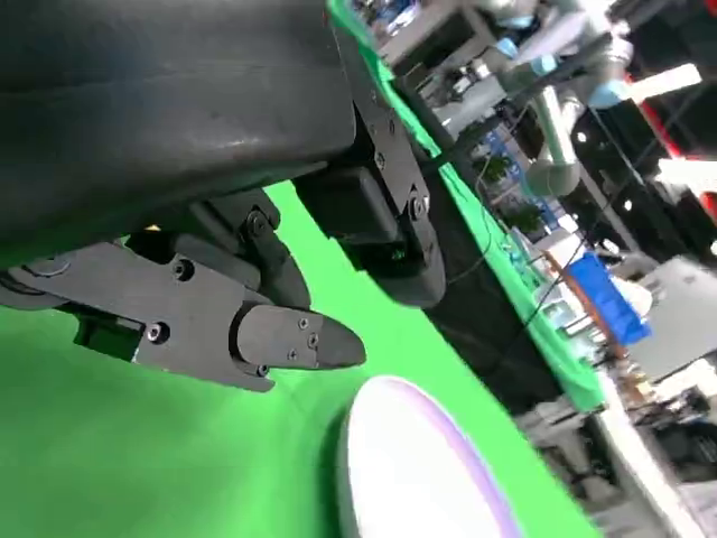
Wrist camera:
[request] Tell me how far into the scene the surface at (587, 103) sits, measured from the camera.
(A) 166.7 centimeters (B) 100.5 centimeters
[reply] (A) 166.7 centimeters
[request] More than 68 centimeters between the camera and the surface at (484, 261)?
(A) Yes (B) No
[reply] (A) Yes
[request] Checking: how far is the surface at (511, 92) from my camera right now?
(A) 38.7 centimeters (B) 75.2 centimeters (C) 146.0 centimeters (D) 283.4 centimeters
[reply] (C) 146.0 centimeters
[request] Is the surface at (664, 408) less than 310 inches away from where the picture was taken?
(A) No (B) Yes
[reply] (B) Yes
